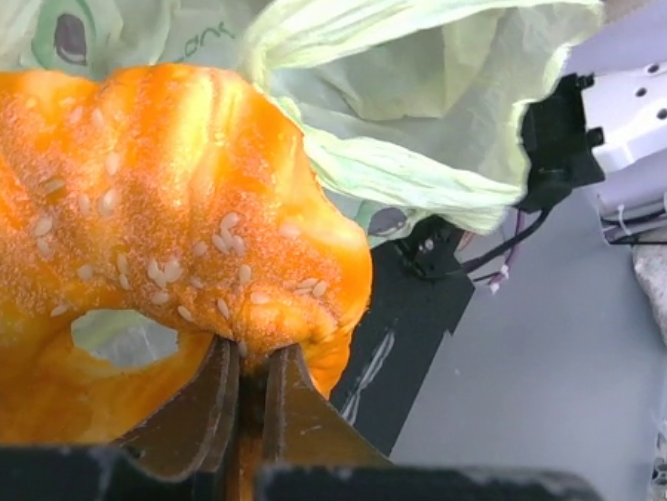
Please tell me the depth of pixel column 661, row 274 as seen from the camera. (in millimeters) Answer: ~799 mm
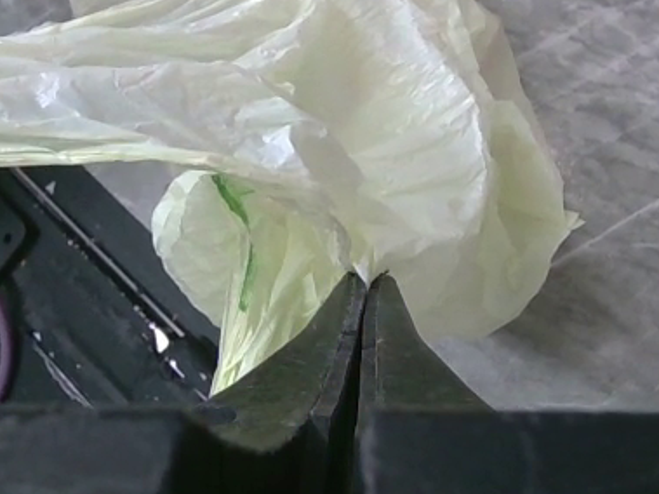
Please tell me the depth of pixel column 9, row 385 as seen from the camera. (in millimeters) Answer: ~447 mm
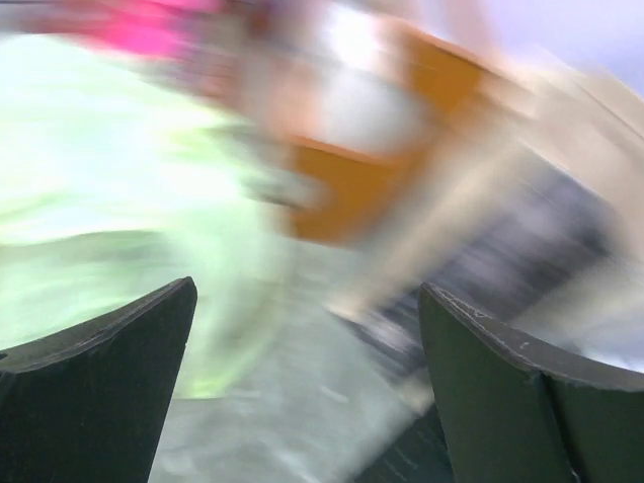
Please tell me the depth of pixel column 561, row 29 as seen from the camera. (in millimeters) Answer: ~547 mm
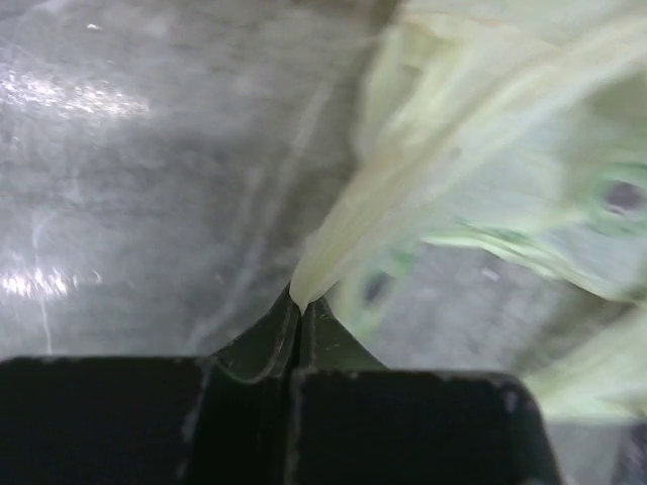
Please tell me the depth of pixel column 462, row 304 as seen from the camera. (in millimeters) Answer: ~241 mm
